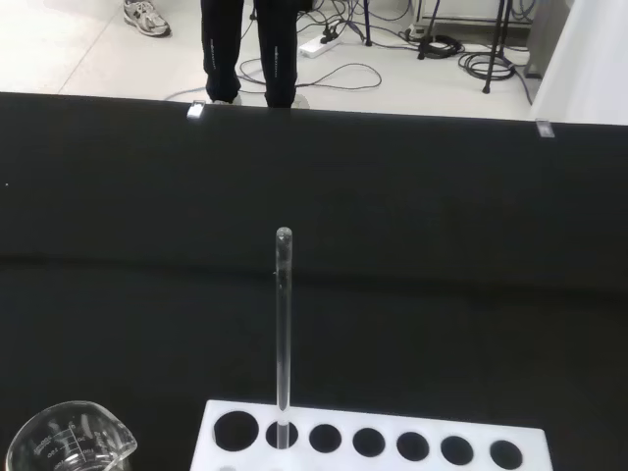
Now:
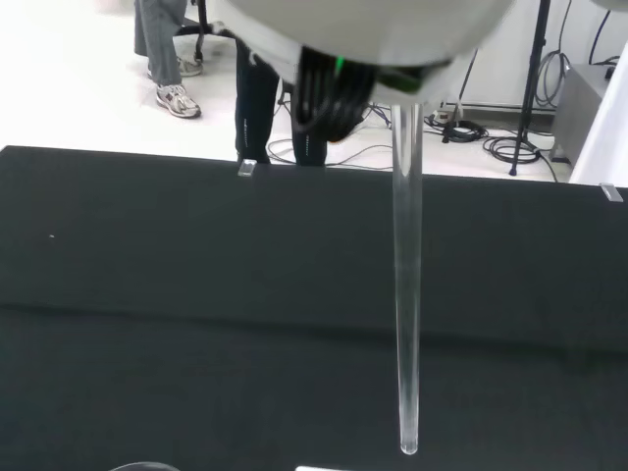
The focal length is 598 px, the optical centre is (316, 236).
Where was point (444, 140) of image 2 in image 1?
[420, 57]
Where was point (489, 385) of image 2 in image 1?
[403, 319]
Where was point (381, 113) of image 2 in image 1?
[356, 28]
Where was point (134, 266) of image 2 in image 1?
[85, 214]
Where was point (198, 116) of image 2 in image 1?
[168, 34]
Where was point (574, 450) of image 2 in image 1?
[469, 376]
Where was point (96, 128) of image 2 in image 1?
[62, 49]
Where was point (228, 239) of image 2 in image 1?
[174, 186]
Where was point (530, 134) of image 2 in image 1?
[506, 49]
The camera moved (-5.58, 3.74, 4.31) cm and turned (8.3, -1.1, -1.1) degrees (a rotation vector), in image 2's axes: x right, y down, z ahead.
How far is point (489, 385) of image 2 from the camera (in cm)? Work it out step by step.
In image 1: (403, 319)
Lens distortion: small
Without the rotation = (403, 319) rotated by (-8.3, 1.1, 1.1) degrees = (415, 412)
Disparity in x = 415 − 489 = -74 px
Pixels from centre = 415 − 316 = 99 px
Depth = (focal length × move right − pixels from centre × move ahead) ÷ disparity = (598 × (-5.58) − 99 × 4.31) ÷ (-74) = (-3336.84 − 426.69) ÷ (-74) = -3763.53 ÷ (-74) = 50.9 cm
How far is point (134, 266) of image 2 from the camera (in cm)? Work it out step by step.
In image 1: (85, 214)
Lens distortion: small
Without the rotation = (85, 214) rotated by (-8.3, 1.1, 1.1) degrees = (97, 296)
Disparity in x = 97 − 134 = -37 px
Pixels from centre = 97 − 316 = -219 px
Depth = (focal length × move right − pixels from centre × move ahead) ÷ disparity = (598 × (-5.58) − (-219) × 4.31) ÷ (-37) = (-3336.84 − (-943.89)) ÷ (-37) = -2392.95 ÷ (-37) = 64.7 cm
